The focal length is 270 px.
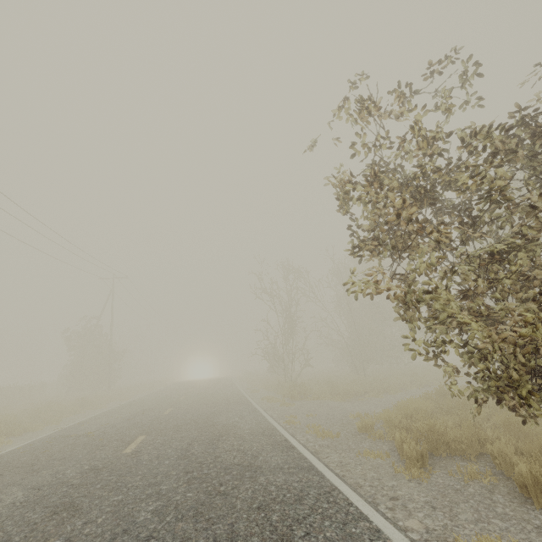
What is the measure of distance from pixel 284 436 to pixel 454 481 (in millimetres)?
3608

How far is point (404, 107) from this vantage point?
134 inches

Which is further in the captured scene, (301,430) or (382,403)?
(382,403)

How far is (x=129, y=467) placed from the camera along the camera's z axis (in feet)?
16.1

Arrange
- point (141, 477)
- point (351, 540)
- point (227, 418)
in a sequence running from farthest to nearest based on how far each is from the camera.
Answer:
point (227, 418) > point (141, 477) > point (351, 540)

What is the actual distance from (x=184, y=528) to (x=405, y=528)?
97.0 inches

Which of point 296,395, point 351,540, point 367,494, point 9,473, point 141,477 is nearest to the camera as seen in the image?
point 351,540

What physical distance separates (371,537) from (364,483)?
5.44 feet

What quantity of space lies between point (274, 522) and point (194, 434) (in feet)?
15.4

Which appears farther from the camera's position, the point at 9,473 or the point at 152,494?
the point at 9,473

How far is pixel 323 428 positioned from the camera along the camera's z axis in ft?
24.2

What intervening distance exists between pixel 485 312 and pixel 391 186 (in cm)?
199

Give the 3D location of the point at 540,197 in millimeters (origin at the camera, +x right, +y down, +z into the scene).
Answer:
(2669, -725, 2682)

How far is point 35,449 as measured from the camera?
23.0 ft

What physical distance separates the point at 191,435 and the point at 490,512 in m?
6.07

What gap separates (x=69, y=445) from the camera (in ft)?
23.1

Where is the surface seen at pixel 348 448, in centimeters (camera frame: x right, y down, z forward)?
(170, 388, 593)

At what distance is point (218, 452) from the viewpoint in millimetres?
5504

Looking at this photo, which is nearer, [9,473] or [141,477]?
[141,477]

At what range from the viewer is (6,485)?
15.0ft

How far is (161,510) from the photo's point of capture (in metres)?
3.37

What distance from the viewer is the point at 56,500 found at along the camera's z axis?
3820mm
